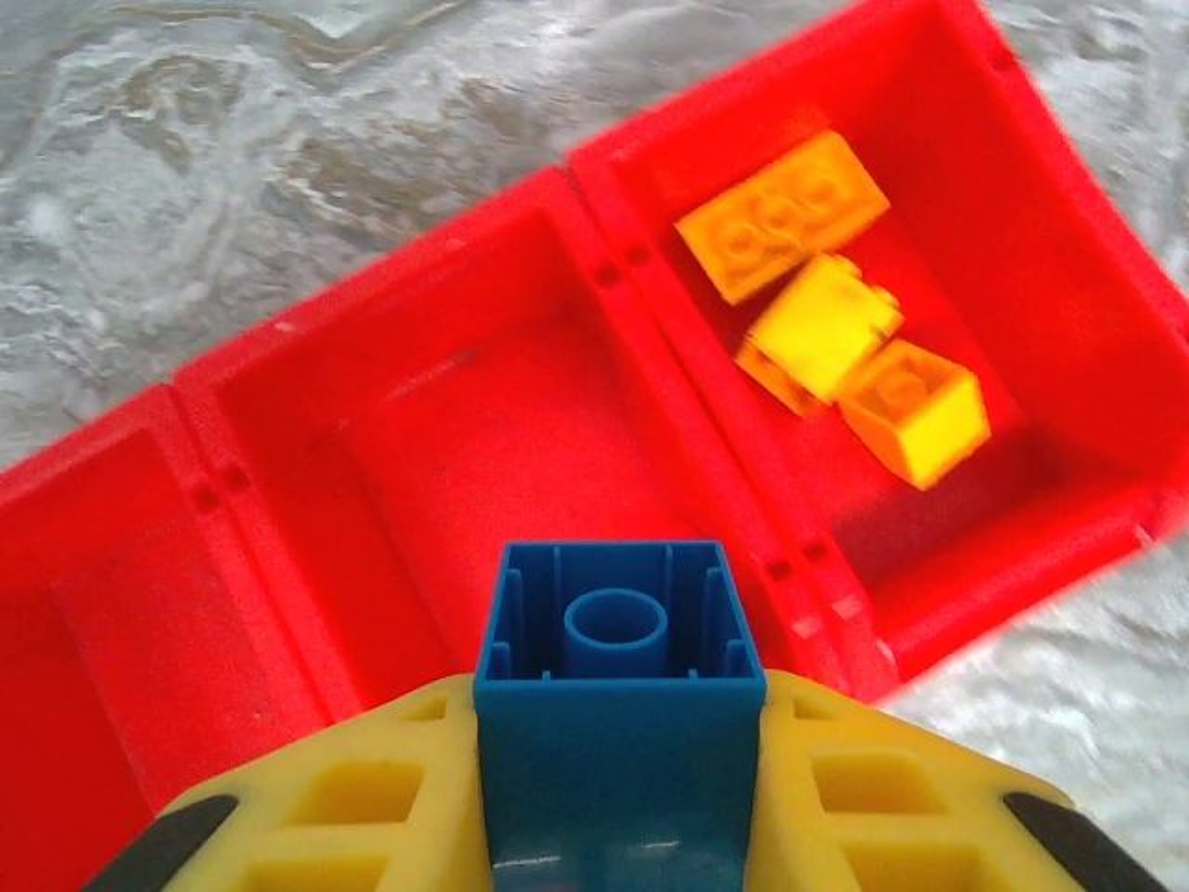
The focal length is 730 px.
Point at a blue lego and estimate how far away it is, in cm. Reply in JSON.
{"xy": [621, 686], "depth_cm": 7.5}
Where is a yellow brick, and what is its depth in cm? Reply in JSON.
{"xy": [911, 404], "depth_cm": 23.4}
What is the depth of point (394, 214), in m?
0.28
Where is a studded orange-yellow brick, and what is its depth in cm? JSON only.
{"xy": [814, 196], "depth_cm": 24.7}
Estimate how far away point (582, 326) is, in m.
0.27
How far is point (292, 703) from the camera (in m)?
0.18
